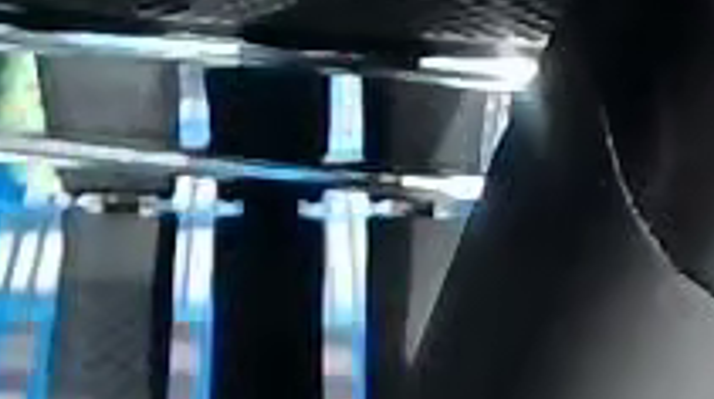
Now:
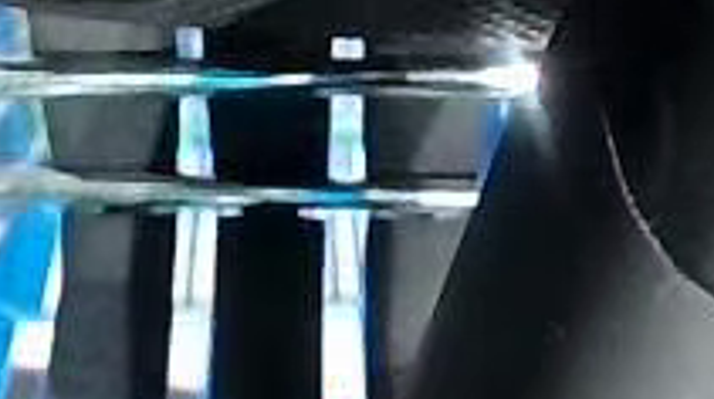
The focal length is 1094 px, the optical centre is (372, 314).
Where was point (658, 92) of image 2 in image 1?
on the gripper
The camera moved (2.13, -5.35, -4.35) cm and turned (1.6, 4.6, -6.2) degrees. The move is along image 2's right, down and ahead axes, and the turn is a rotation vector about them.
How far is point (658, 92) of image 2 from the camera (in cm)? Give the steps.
In image 1: it moves with the camera, so can't triangulate
Depth by eye: about 6.6 cm
